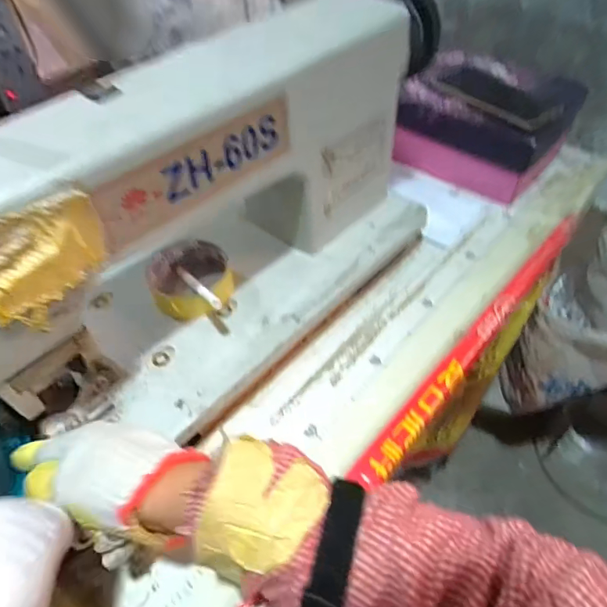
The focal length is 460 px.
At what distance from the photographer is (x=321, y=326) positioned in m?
0.50

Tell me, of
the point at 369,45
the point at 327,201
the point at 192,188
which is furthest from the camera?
the point at 327,201

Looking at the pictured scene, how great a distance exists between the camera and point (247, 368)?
402 mm

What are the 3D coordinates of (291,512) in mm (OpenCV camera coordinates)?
(-7, 115, 252)

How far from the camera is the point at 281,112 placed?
13.96 inches

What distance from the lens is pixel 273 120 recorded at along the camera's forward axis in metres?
0.35

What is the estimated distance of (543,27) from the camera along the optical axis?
884 mm

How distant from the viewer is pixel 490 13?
929 millimetres

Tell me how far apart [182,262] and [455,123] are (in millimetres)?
415

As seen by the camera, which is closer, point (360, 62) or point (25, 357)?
point (25, 357)

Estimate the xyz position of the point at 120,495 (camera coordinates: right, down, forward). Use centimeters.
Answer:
(-10.5, 11.0, 26.3)

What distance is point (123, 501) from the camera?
0.857 ft

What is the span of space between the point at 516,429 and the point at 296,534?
44.89 inches

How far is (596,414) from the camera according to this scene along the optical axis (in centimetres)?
128.8

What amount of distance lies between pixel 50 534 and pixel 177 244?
302mm

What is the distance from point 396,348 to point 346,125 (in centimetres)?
22.6

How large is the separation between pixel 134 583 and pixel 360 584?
19.8 cm

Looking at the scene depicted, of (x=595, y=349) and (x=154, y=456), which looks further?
(x=595, y=349)

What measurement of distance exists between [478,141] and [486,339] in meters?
0.29

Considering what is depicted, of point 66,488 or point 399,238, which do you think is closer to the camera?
point 66,488

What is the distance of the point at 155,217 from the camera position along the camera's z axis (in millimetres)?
316

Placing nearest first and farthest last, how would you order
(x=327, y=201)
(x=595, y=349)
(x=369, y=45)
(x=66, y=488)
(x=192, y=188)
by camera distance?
(x=66, y=488) → (x=192, y=188) → (x=369, y=45) → (x=327, y=201) → (x=595, y=349)

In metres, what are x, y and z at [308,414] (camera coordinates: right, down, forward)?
(0.005, 0.104, 0.430)
